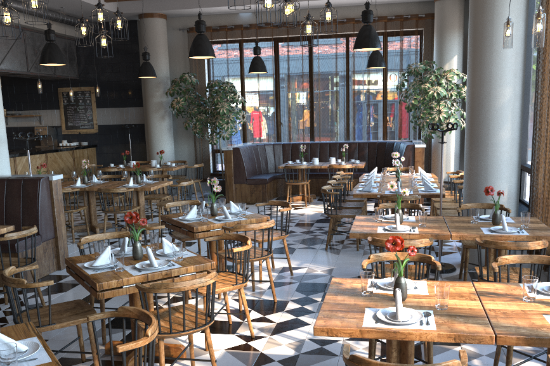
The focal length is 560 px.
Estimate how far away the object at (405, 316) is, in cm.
283.4
